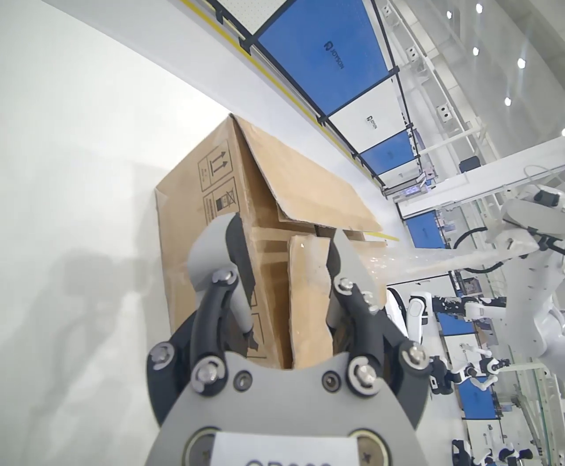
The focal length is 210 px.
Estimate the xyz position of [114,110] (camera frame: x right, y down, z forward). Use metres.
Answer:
(-0.228, -0.161, 0.261)

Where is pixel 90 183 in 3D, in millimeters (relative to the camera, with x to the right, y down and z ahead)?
(-218, -55, 220)

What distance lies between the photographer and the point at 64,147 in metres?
0.21

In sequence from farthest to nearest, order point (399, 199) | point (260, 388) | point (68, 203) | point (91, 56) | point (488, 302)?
point (399, 199) > point (488, 302) > point (91, 56) > point (68, 203) > point (260, 388)

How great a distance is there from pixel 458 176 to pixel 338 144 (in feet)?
14.82

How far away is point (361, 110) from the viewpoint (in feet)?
9.73

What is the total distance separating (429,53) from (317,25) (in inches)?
229.42

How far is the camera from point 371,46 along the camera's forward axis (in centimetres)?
208.8

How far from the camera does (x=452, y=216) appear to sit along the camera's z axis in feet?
20.48

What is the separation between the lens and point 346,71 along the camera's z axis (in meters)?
2.34

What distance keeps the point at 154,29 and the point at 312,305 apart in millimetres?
1804

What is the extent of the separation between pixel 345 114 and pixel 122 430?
3536mm

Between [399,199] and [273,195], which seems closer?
[273,195]

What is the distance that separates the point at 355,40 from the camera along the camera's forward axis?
201.4 cm

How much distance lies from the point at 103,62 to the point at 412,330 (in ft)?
8.38

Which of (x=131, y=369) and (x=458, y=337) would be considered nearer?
(x=131, y=369)

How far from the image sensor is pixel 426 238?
629.2 cm

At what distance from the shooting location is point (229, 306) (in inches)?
3.32

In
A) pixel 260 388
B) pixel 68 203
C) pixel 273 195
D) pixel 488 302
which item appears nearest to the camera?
pixel 260 388

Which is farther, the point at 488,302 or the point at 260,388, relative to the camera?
the point at 488,302

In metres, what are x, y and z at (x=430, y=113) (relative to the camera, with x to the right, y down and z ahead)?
(3.974, -3.354, 5.683)

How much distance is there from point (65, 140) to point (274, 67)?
2.62m

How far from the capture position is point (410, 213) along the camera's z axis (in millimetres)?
6461
